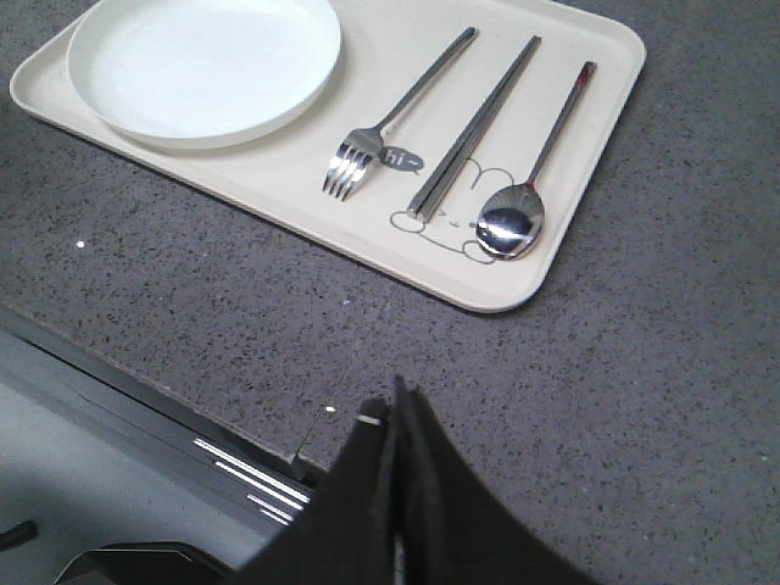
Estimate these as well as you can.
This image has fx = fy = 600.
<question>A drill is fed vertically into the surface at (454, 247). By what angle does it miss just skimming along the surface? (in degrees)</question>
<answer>88°.</answer>
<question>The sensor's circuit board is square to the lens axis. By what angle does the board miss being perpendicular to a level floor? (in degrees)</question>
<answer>60°.</answer>
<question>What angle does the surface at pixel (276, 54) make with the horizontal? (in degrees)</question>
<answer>1°.</answer>
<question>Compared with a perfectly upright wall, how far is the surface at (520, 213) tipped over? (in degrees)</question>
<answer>78°.</answer>
